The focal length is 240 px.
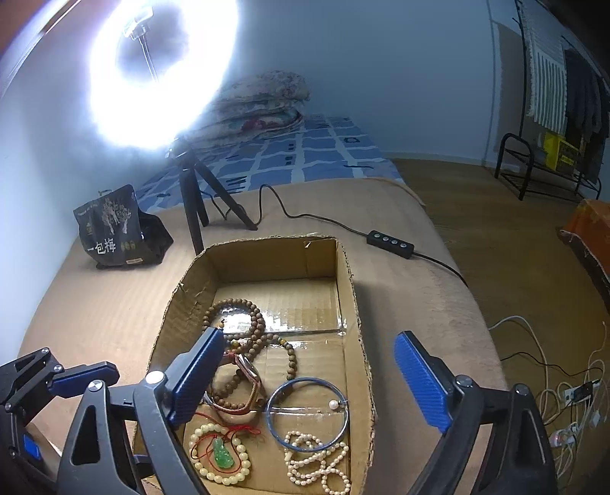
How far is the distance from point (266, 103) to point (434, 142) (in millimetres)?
1241

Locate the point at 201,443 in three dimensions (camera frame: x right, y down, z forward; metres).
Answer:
(-0.097, 0.165, 0.153)

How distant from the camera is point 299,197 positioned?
46.0 centimetres

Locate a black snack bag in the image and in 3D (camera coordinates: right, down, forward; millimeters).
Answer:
[118, 229], at (-351, -66, 329)

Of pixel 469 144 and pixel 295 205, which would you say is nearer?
pixel 295 205

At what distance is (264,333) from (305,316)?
1.92 inches

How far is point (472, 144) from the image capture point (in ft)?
4.241

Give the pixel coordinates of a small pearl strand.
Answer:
[320,461]

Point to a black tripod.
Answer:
(198, 198)

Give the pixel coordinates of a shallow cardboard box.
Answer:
(352, 306)

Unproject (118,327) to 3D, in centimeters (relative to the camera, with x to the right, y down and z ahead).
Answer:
(-29.0, 9.7, 26.5)

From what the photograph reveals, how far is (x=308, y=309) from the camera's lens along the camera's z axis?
0.256 metres

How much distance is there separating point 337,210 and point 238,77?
913mm

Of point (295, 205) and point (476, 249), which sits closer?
point (295, 205)

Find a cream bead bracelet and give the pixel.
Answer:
[245,464]

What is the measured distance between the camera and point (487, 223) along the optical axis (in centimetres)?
86.0

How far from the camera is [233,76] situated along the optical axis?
0.796m

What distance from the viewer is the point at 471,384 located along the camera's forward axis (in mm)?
63

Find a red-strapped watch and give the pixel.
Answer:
(248, 377)

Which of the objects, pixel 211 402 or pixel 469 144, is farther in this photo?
pixel 469 144

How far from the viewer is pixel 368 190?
0.458m

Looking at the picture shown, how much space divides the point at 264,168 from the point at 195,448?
68.7cm

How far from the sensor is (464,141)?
4.264ft
